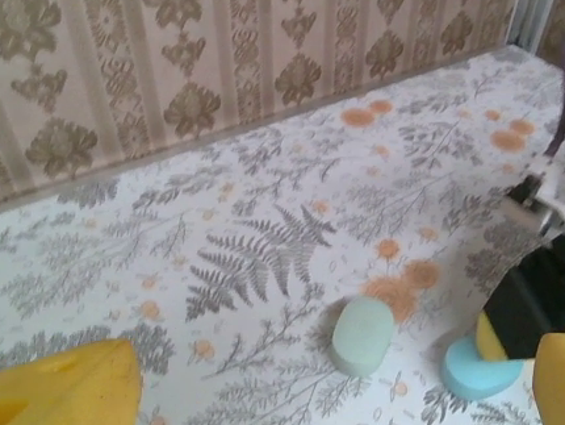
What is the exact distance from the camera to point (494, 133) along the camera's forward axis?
595mm

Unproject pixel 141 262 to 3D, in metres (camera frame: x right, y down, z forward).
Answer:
(-0.122, 0.042, 0.461)

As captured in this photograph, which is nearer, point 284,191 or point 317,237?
point 317,237

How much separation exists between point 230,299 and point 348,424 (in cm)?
13.7

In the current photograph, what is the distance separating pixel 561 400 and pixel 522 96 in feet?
2.188

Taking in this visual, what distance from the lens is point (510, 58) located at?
731 mm

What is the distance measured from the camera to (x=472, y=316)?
41.5cm

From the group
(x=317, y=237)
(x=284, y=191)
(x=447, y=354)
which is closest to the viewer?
(x=447, y=354)

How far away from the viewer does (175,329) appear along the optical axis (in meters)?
0.413

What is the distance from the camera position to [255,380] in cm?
38.2

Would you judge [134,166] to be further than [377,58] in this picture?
No

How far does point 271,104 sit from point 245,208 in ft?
0.631

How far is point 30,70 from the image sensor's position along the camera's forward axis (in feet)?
1.573

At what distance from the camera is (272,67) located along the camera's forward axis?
611 mm

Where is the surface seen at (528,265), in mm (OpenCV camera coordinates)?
(157, 34, 317)

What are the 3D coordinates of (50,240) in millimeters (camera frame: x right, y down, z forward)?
(-208, 24, 481)

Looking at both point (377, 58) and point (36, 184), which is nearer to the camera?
point (36, 184)

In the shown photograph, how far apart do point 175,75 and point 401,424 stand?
0.405 metres

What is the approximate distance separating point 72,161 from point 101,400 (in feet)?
1.710

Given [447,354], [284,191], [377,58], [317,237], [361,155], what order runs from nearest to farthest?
1. [447,354]
2. [317,237]
3. [284,191]
4. [361,155]
5. [377,58]

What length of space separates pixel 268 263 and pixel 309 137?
19.2 cm

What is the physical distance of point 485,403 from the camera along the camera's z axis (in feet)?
1.195

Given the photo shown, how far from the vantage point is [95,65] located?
0.505 meters
